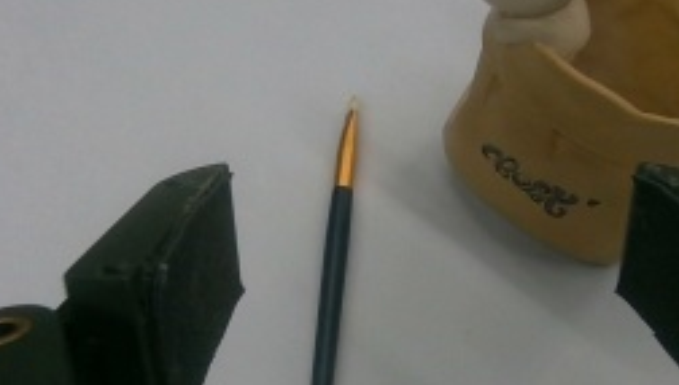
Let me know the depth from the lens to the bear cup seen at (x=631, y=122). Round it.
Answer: 0.13 metres.
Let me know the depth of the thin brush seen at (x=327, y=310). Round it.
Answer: 0.19 metres.
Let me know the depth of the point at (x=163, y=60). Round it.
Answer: 0.26 metres.
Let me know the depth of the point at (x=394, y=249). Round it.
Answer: 0.20 metres.
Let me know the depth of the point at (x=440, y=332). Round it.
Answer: 0.18 metres.
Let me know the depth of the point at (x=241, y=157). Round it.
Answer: 0.23 metres.
